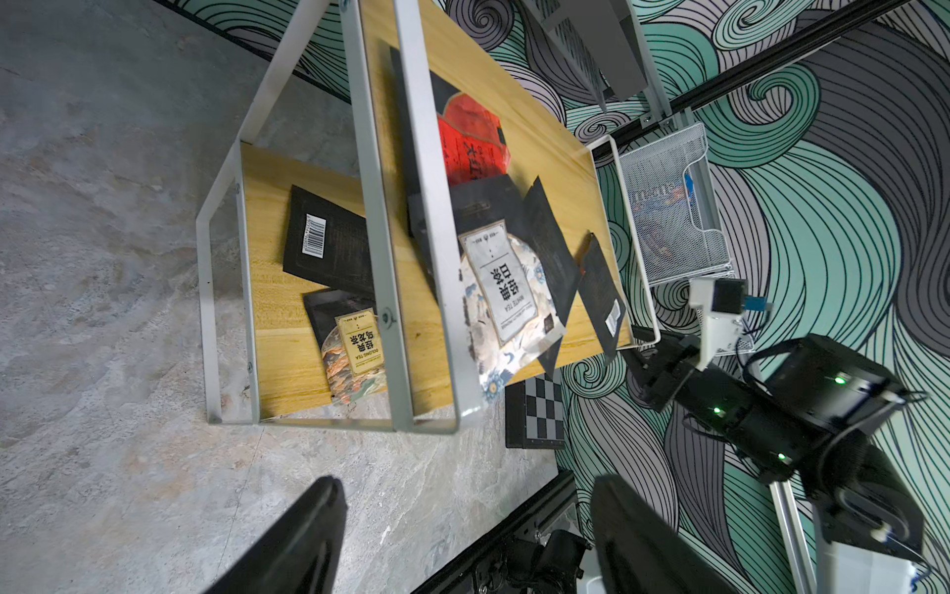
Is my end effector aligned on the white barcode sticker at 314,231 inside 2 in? no
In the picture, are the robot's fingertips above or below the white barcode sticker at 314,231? below
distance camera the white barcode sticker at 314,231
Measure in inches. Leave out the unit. 11.2
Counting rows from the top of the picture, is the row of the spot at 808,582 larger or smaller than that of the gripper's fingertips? larger
